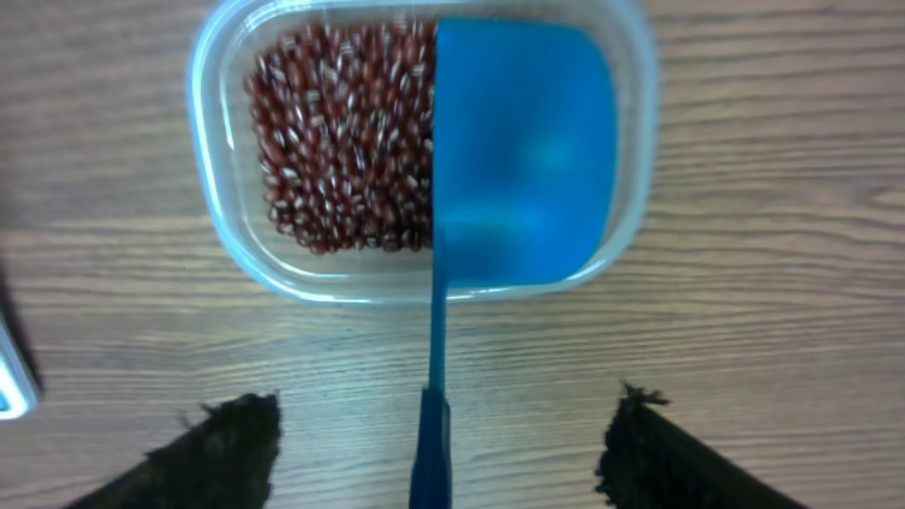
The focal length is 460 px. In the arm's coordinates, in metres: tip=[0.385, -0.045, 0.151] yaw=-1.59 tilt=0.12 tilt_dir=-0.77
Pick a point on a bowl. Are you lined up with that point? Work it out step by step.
Bowl: at (369, 276)
Going straight down, the gripper lands at: (429, 246)
Offset right in the image ≈ -0.025 m
Offset up in the image ≈ -0.007 m
Image right, in the arm's axes = (cos(yaw), sin(yaw)) = (cos(-1.59), sin(-1.59)) = (-0.019, -1.000)
Image up, in the arm's axes = (-sin(yaw), cos(yaw)) = (1.000, -0.019)
Move = offset right × image right + offset up × image up = -0.025 × (-0.019, -1.000) + (-0.007) × (1.000, -0.019) = (-0.007, 0.025) m
New position = tip + move = (0.385, -0.045) + (-0.007, 0.025) = (0.378, -0.020) m
Distance to move = √((-0.007)² + 0.025²) = 0.026 m
Lined up (within 0.02 m)? 0.026 ≥ 0.02, so no
